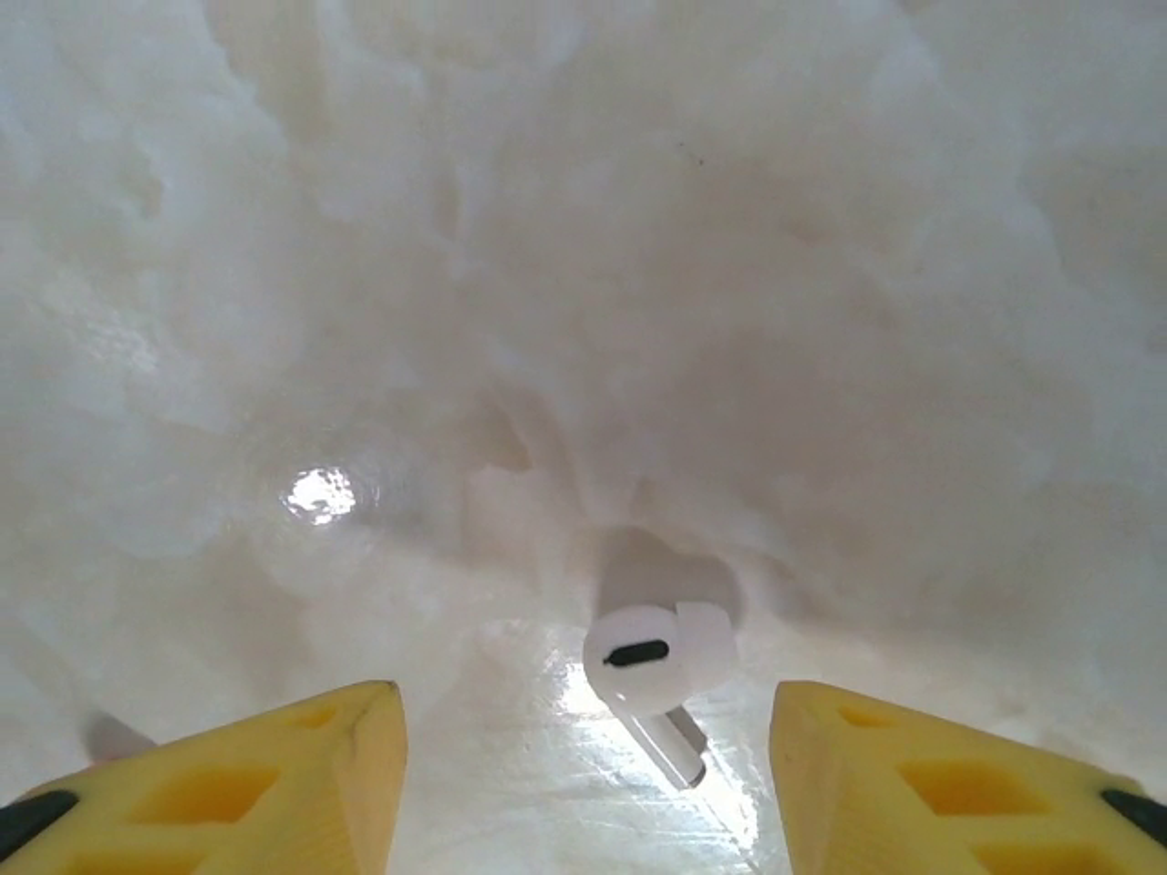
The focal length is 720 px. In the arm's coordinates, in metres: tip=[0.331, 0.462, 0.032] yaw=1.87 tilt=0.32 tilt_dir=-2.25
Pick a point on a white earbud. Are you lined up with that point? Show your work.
White earbud: pixel (660, 660)
Going straight down, the gripper lands at: (601, 676)
Error right in the picture ≈ 0.008 m
Error up in the picture ≈ 0.003 m
Picture right, in the arm's axes = (cos(yaw), sin(yaw)) = (cos(1.87), sin(1.87)) = (-0.295, 0.956)
Picture up, in the arm's axes = (-sin(yaw), cos(yaw)) = (-0.956, -0.295)
Move = error right × picture right + error up × picture up = 0.008 × (-0.295, 0.956) + 0.003 × (-0.956, -0.295) = (-0.005, 0.007) m
New position = tip + move = (0.331, 0.462) + (-0.005, 0.007) = (0.326, 0.469) m
Distance to move = √((-0.005)² + 0.007²) = 0.009 m
Lined up (within 0.02 m)? 0.009 < 0.02, so yes
